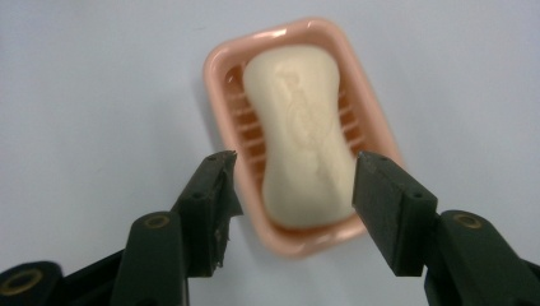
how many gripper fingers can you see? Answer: There are two gripper fingers in view.
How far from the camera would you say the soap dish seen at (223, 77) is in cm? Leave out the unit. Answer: 16.3
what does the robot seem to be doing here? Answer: reaching to grasp a soap dish
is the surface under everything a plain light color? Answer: yes, plain light grey
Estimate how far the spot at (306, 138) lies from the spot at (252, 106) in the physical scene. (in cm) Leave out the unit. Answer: 3.7
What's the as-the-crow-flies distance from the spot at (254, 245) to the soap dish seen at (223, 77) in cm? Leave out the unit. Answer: 10.0
